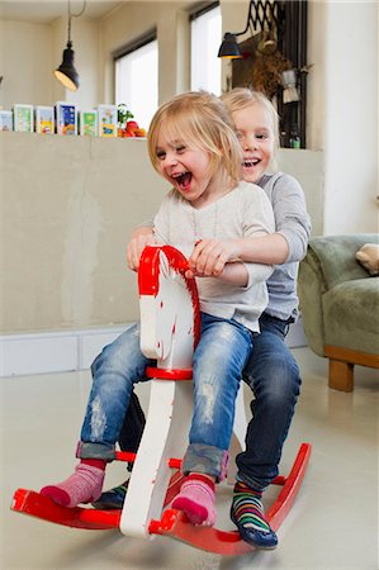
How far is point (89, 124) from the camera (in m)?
3.05
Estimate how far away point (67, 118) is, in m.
3.00
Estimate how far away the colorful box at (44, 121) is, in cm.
296.1
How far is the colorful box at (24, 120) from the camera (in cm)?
291.0
